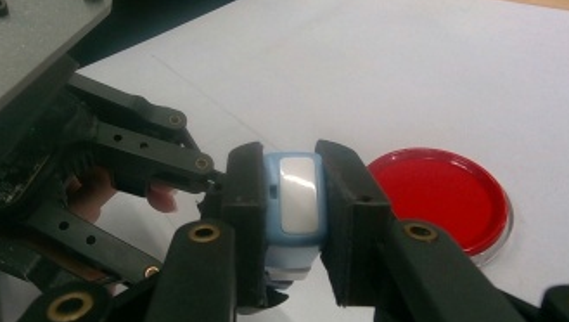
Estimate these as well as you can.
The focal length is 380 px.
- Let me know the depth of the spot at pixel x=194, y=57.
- 40.5 cm.
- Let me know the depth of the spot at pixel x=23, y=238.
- 11.4 cm.
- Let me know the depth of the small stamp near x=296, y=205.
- 9.0 cm.
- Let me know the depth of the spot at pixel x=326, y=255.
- 9.1 cm.
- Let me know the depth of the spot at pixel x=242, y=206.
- 7.6 cm.
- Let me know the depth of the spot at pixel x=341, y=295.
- 8.2 cm.
